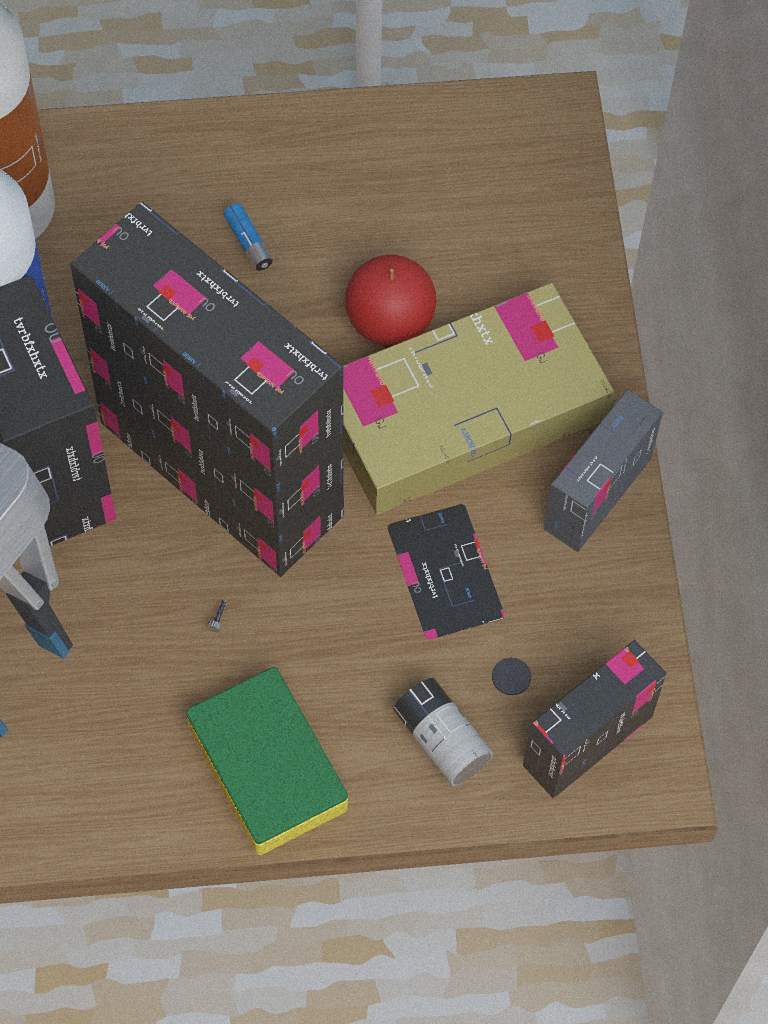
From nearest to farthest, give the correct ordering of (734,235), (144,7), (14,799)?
(14,799) → (734,235) → (144,7)

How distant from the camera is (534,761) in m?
1.496

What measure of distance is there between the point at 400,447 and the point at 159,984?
905 mm

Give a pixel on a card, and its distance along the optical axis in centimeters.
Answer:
[445, 571], 157.9 centimeters

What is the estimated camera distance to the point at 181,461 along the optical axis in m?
1.554

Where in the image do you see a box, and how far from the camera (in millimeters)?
(469, 397), 1591 millimeters

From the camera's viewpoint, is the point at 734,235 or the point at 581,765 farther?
the point at 734,235

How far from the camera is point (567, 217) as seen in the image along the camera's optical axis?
66.92 inches

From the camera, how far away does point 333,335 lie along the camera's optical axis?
1.656 m

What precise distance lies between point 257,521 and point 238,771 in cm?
15.9

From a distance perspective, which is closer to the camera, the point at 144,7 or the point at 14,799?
the point at 14,799

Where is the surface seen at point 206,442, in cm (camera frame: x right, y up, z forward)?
(-10.9, 4.3, 149.1)

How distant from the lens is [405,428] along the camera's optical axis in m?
1.580

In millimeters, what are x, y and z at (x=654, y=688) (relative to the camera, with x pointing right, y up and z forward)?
(165, -108, 1479)

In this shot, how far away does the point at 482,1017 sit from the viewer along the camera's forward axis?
229.1cm

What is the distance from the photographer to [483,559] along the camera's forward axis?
5.195 feet

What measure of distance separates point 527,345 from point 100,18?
1.333m

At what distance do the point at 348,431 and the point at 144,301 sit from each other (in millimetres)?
204

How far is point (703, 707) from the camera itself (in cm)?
187.2
